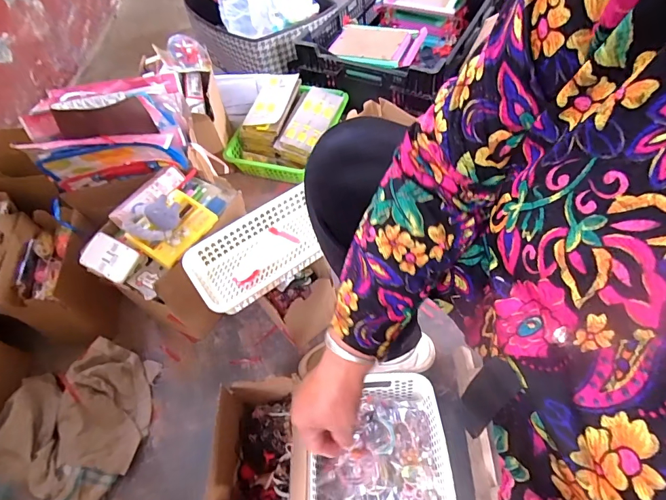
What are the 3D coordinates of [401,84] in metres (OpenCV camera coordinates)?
(0.178, -0.424, 1.018)

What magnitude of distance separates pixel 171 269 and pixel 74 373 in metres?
0.268

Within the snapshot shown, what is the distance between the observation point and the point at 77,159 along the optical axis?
70.6 cm

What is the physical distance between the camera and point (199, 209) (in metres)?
0.684

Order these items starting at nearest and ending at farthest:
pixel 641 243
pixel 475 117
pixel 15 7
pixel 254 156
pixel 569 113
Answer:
pixel 641 243 < pixel 569 113 < pixel 475 117 < pixel 254 156 < pixel 15 7

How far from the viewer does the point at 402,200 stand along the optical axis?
0.339m

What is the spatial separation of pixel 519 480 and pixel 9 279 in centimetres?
85.4

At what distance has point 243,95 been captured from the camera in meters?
1.215

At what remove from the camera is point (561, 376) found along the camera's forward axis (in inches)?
8.30

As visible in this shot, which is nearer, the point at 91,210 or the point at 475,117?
the point at 475,117

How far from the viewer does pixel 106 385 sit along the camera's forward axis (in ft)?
2.396

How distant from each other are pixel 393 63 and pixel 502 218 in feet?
2.908

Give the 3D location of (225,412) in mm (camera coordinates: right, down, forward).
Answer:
(-155, 235, 592)

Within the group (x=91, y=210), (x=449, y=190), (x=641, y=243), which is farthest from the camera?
(x=91, y=210)

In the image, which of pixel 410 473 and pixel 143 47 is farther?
pixel 143 47

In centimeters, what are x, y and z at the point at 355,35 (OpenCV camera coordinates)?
(6.5, -60.0, 112.1)

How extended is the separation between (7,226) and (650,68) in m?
0.944

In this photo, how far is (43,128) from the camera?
718 millimetres

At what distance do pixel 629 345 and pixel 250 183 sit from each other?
101.1cm

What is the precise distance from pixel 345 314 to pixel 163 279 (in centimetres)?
39.3

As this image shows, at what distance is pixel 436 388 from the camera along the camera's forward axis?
27.85 inches

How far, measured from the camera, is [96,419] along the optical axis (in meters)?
0.697

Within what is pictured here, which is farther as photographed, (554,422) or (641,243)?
(554,422)
